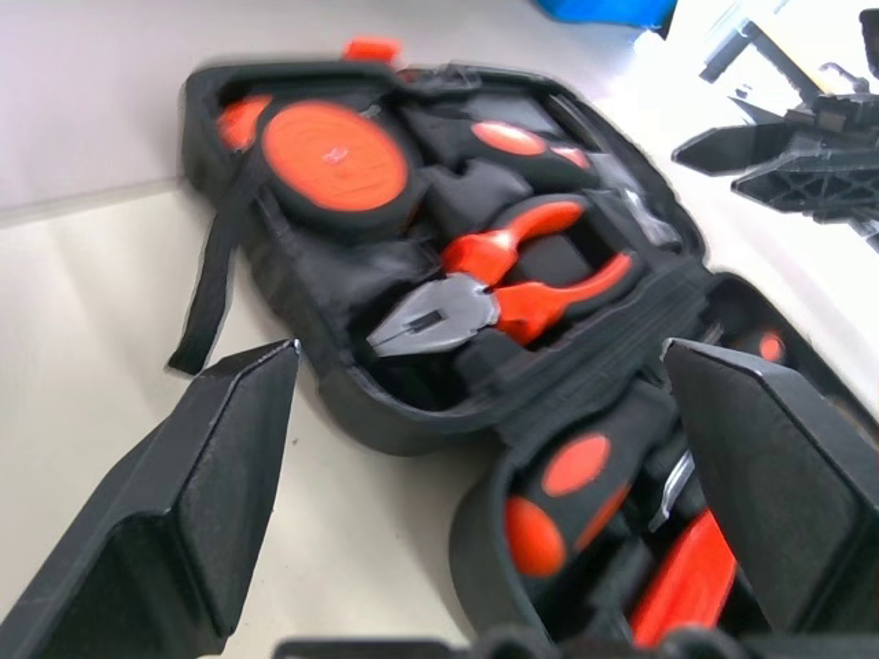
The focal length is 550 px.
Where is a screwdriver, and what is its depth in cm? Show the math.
Pixel: (563, 500)
Edges: (553, 451), (617, 509)
Size in pixels = sqrt((617 - 553)**2 + (509 - 451)**2) = 86 px
Actual size ~ 2.3 cm
Distance from the camera = focal length * actual size / size in pixels = 550 * 2.3 / 86 = 14.7 cm
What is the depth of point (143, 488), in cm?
6.0
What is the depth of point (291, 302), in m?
0.142
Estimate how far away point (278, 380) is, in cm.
9.3
